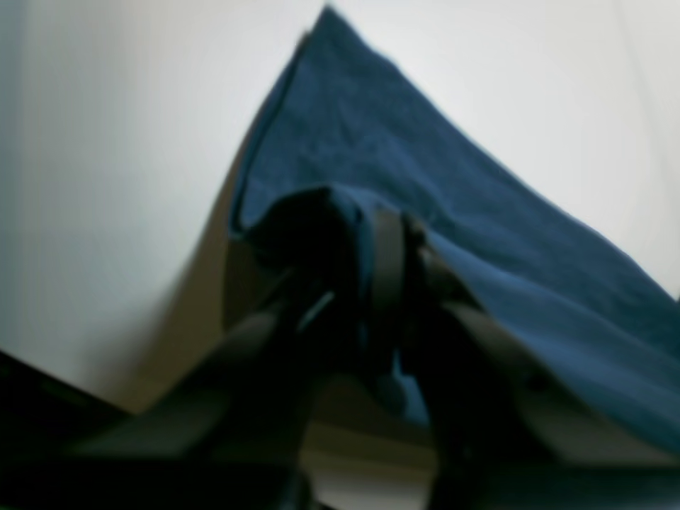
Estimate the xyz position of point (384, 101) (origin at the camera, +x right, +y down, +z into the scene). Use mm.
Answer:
(27, -92, 230)

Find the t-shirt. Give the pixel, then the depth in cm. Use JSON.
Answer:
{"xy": [512, 256], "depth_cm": 25.3}

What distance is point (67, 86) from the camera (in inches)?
7.31

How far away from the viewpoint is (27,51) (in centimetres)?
18.2

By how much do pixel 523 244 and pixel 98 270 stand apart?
248 mm

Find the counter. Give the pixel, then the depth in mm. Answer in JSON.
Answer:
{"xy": [88, 177], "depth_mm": 184}

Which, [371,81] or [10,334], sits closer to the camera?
[10,334]

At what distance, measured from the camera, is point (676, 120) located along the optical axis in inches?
13.54

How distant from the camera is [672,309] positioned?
0.298m

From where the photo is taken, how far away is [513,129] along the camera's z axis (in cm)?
27.3

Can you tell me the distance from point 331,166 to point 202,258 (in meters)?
0.083

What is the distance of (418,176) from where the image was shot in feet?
0.760

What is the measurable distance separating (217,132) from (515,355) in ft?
0.612

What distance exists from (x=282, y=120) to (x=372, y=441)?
183mm

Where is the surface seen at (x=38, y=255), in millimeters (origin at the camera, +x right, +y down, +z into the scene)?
(-129, 0, 175)

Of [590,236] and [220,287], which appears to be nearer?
[220,287]

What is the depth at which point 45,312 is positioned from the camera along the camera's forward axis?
0.174 metres

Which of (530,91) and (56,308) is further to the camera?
(530,91)

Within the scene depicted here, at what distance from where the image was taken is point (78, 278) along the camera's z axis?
0.179 m
